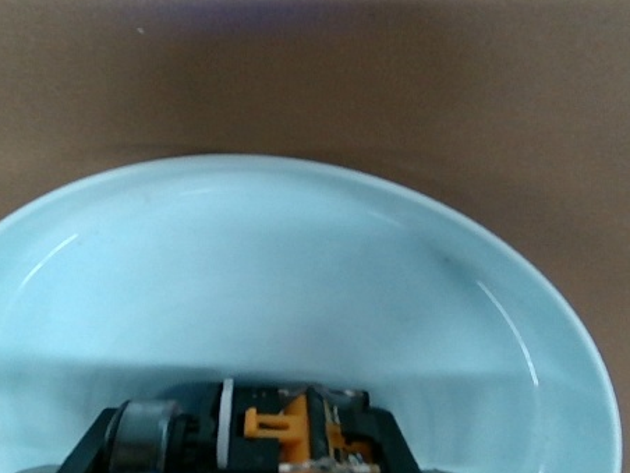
distance the orange switch located at [296, 429] to the point at [579, 165]	0.09 m
the blue plate located at [255, 263] to the point at [613, 212] dist	0.09 m
distance from the point at [273, 71] to the point at [605, 193]	0.08 m
lens-to-blue plate located at [255, 263] distance	0.14 m
